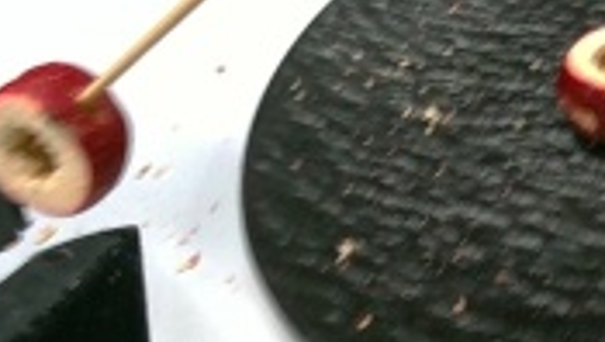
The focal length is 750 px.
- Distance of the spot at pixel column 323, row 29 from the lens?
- 26.0 cm.
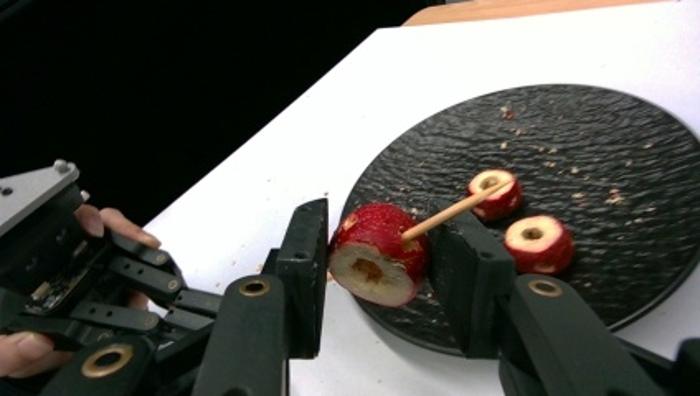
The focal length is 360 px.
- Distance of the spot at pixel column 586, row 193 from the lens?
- 19.8 cm.
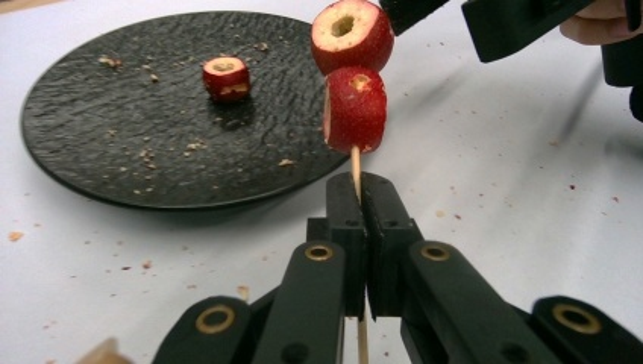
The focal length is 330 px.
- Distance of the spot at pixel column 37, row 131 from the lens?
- 16.7 cm.
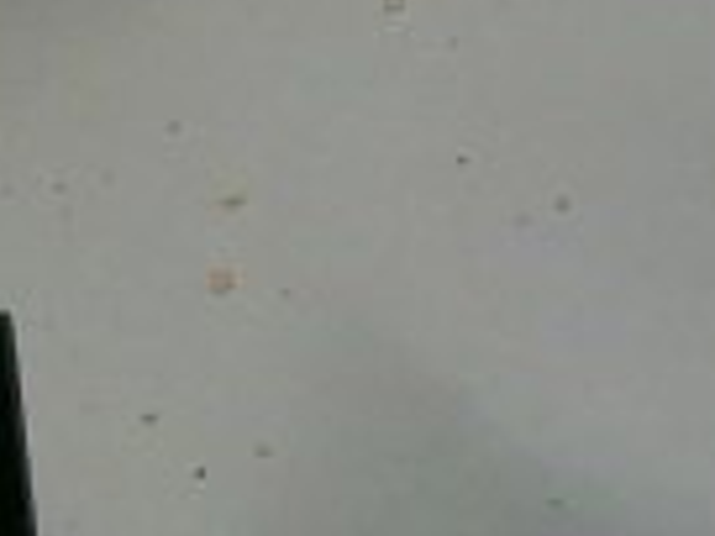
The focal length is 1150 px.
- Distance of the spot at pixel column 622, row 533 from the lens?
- 11.5 cm.
